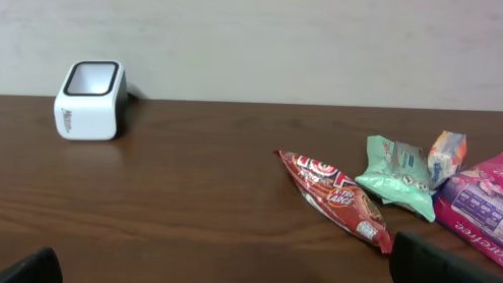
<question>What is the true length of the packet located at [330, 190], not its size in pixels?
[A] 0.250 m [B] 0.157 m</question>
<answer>B</answer>
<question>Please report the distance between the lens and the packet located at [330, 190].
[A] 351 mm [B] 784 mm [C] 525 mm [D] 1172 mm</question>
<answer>A</answer>
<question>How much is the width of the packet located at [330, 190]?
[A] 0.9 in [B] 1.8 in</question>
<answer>B</answer>
